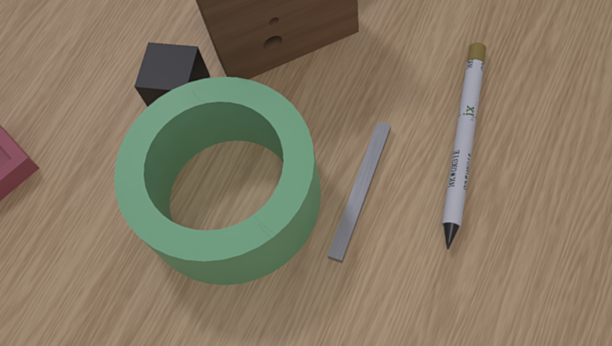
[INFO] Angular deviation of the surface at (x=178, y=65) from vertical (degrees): 90
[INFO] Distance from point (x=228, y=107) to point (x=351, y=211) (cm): 9.2
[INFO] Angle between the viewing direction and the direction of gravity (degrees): 25
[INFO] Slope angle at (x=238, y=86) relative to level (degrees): 0
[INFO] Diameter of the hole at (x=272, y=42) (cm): 1.3
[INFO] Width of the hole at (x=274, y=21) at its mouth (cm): 0.6
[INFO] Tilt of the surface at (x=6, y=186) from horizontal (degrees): 90
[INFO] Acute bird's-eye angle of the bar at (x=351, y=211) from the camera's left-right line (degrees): 69
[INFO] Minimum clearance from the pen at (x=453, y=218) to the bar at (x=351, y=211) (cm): 3.9
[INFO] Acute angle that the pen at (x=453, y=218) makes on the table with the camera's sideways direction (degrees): 77
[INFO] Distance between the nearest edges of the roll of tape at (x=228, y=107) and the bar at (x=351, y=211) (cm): 1.4
